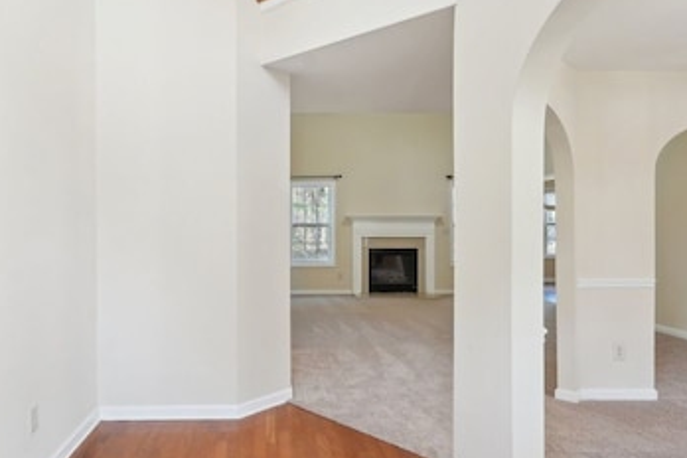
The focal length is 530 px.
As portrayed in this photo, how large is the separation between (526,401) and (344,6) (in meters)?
2.19

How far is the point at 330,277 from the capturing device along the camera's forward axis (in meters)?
9.30

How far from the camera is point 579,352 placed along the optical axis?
3997mm

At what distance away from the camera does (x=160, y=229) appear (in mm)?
3127

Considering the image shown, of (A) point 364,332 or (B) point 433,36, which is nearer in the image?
(B) point 433,36

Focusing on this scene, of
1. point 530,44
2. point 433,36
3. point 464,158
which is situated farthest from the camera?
point 433,36

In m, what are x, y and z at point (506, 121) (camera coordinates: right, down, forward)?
(0.60, -0.41, 2.14)

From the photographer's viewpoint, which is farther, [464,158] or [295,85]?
[295,85]

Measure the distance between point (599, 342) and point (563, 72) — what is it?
189 cm

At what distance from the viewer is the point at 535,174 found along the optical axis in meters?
2.11

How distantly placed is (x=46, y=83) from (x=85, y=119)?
549 millimetres

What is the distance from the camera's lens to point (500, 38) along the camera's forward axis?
2.18m

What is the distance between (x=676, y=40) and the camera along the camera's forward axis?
3.41m

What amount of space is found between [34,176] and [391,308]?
619cm

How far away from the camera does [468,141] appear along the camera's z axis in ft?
7.98

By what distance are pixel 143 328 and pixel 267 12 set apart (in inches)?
85.4

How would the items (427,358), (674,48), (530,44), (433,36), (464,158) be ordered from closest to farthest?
(530,44)
(464,158)
(433,36)
(674,48)
(427,358)

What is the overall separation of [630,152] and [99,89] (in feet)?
11.9

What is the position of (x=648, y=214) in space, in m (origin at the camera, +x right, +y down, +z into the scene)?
(2.07, -0.11, 4.07)

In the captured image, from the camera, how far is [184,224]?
3159mm

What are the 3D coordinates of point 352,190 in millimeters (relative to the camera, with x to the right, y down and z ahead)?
(71, -682, 9365)

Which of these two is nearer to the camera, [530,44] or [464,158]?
[530,44]

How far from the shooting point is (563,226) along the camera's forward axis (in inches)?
159
